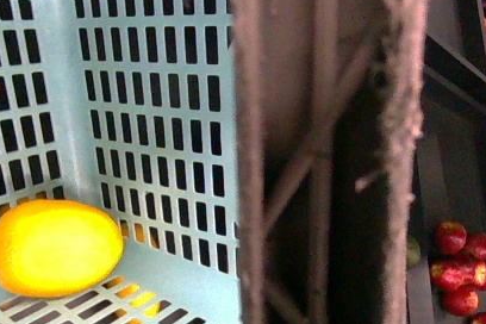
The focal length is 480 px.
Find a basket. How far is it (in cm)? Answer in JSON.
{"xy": [54, 45], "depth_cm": 30.6}
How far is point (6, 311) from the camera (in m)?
0.294
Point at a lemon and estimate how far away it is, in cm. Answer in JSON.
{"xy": [51, 248], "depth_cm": 28.4}
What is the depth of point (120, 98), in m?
0.296
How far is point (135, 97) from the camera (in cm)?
28.9
